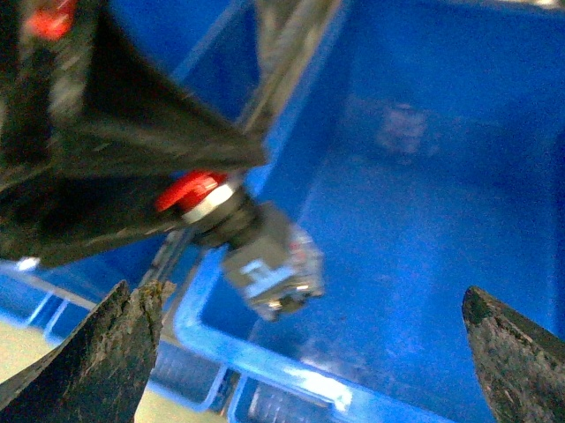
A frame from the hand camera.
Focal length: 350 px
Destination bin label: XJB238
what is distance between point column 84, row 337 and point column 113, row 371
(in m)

approx. 0.010 meters

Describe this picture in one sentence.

A dark gripper holds a small object with red, white and grey parts over a blue plastic bin, with part of another blue container beside it.

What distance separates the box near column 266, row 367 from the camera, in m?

approx. 0.210 meters

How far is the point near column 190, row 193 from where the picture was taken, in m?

approx. 0.134 meters

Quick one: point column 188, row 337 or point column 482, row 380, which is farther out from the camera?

point column 188, row 337

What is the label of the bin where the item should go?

XJB238

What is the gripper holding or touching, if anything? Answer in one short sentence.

It is holding a small object with a red and white end and a grey body.

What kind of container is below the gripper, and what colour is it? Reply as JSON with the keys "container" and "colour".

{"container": "bin", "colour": "blue"}

